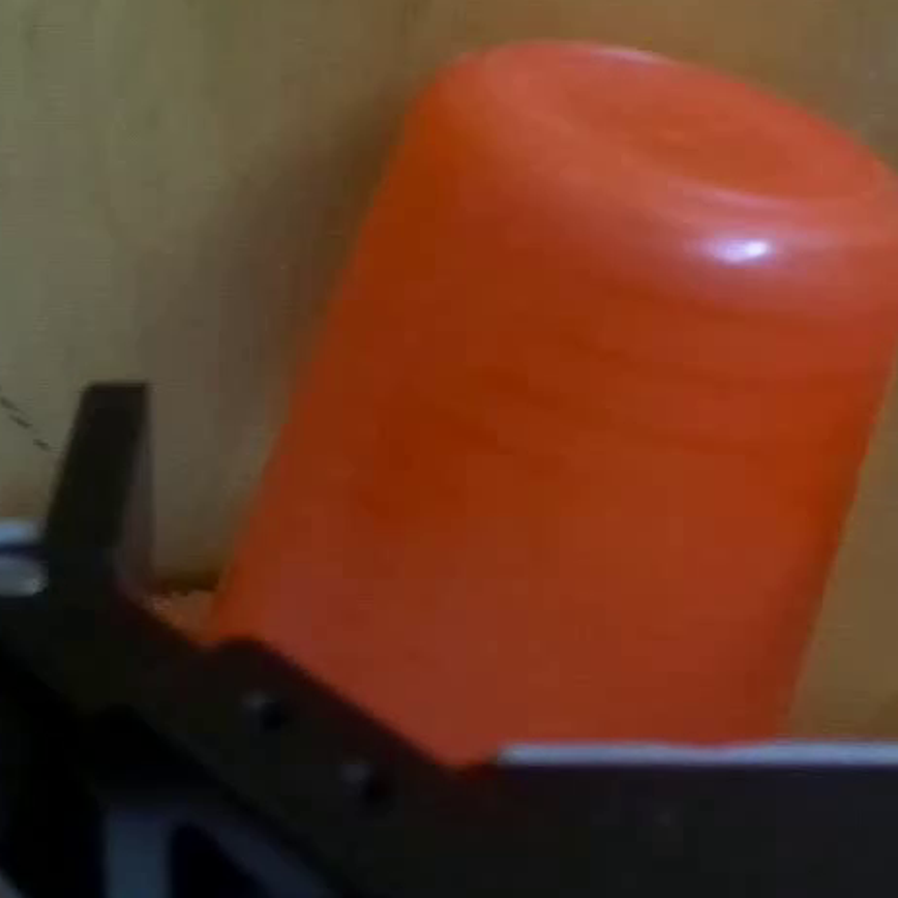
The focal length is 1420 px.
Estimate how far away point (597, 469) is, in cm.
14.9
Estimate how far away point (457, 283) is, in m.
0.15
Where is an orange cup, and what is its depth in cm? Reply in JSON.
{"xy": [554, 494], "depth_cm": 15.0}
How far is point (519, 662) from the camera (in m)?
0.16
